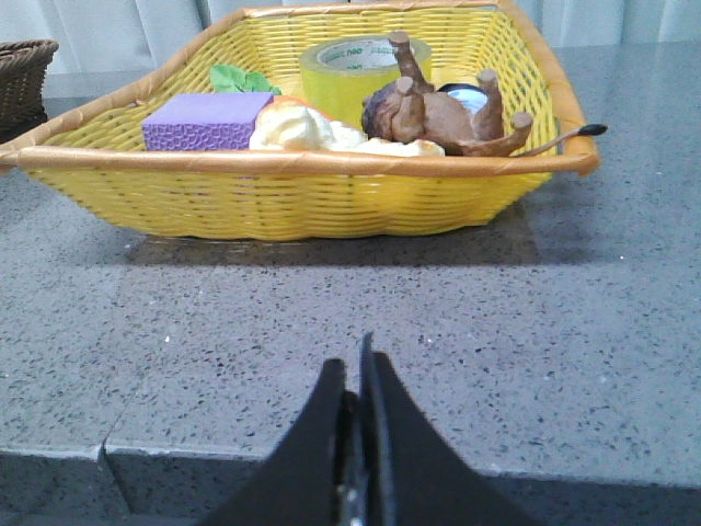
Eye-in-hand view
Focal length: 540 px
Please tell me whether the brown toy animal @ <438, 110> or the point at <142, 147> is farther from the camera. The point at <142, 147>.
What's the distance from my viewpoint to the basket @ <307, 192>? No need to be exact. 0.26 m.
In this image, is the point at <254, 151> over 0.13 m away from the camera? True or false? True.
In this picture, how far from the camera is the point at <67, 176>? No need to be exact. 0.25 m.
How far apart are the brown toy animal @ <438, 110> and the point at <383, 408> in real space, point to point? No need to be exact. 0.22 m.
